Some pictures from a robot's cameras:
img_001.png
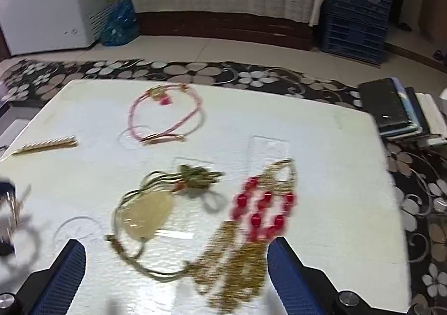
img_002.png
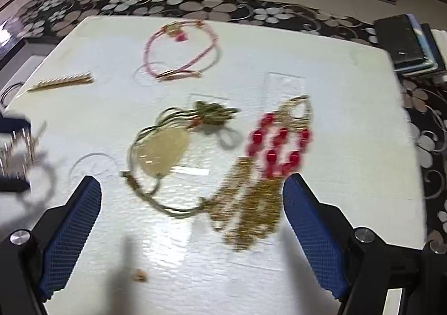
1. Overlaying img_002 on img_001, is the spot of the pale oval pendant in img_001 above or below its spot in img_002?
Below
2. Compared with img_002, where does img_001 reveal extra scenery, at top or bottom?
Top
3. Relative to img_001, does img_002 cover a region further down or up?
Down
